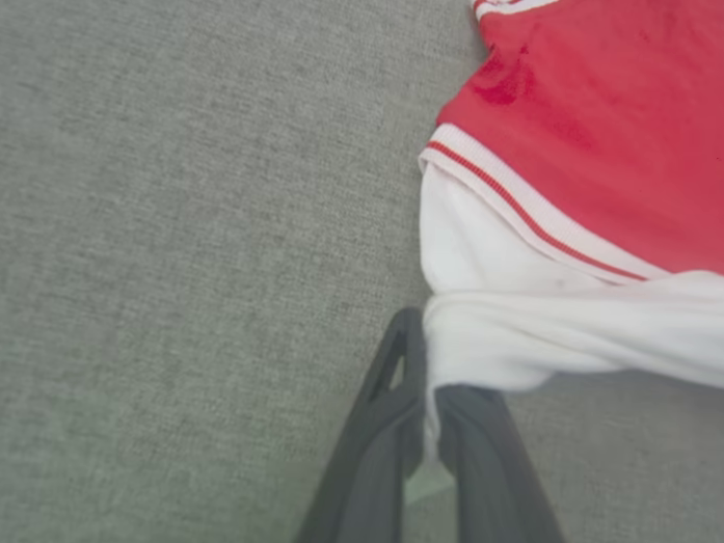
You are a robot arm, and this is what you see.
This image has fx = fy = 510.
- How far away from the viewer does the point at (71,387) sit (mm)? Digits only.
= 129
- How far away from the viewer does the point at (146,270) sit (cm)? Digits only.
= 14.0
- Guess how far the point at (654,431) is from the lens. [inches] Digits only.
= 5.6
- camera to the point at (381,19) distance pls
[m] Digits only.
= 0.186
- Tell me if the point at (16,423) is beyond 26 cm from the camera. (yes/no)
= no
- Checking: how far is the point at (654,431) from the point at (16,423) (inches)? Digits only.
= 6.6
